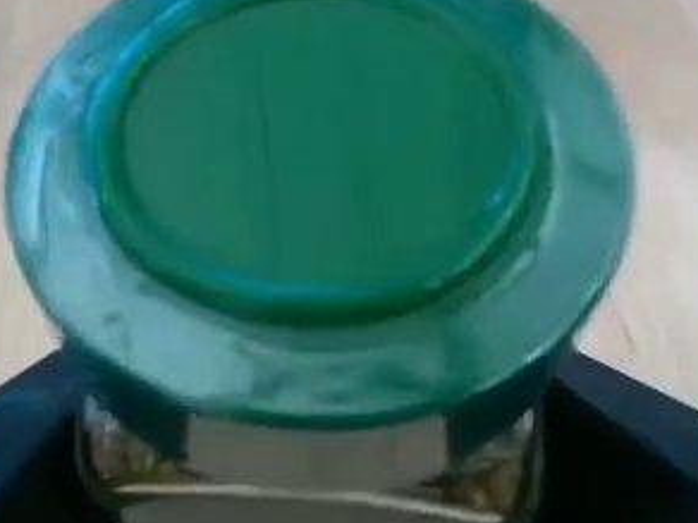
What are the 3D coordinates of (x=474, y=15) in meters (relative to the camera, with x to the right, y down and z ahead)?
(0.010, -0.020, 0.063)

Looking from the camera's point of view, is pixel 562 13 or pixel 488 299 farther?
pixel 562 13

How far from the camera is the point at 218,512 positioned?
0.071 meters

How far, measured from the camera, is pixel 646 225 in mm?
182

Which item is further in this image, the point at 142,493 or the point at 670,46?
the point at 670,46

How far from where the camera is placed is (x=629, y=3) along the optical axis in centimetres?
22.3

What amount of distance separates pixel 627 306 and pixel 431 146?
12.4cm

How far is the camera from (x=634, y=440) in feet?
0.247

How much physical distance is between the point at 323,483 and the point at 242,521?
1.5cm

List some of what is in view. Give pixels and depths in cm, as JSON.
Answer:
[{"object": "green-lid jar", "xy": [321, 249], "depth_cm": 5.5}]

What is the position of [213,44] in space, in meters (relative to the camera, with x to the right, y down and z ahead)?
(-0.011, -0.018, 0.062)

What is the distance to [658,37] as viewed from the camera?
0.216m

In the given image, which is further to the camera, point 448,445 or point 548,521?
point 548,521

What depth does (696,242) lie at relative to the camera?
0.180 m

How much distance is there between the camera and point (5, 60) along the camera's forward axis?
0.679ft

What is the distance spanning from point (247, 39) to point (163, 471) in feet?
0.125

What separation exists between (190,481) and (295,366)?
0.067 feet

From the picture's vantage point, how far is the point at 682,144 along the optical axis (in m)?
0.195
